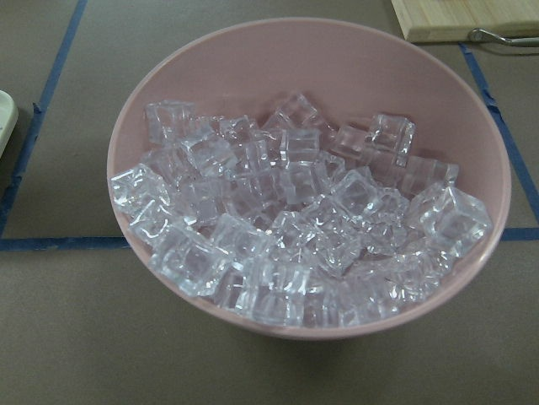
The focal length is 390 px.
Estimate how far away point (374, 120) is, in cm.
26.2
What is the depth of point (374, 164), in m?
0.26
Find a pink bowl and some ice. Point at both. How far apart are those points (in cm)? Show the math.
Pink bowl: at (356, 71), depth ≈ 26.2 cm
Ice: at (169, 116), depth ≈ 23.5 cm
Difference across the image ≈ 12.3 cm
Depth difference = 26.2 − 23.5 = 2.7 cm
Total distance = √(difference across the image² + depth difference²) = √(12.3² + 2.7²) = 12.6 cm
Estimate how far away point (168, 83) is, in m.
0.24
